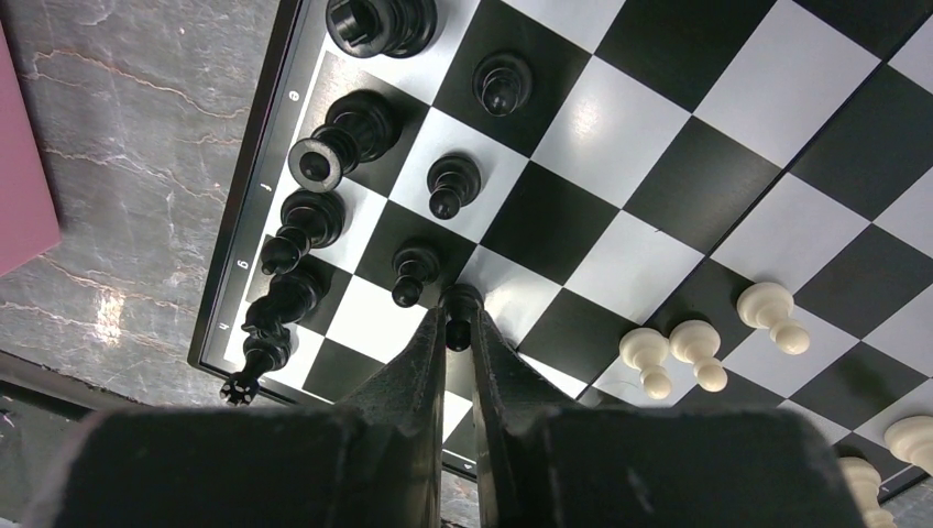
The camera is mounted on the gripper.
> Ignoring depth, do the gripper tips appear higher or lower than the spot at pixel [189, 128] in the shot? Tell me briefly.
The gripper tips are lower in the shot.
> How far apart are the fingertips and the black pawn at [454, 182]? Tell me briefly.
roughly 44mm
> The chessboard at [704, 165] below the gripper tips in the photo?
No.
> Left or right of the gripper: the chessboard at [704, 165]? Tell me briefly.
I'd say right.
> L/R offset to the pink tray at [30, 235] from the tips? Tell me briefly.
Looks like 152mm left.
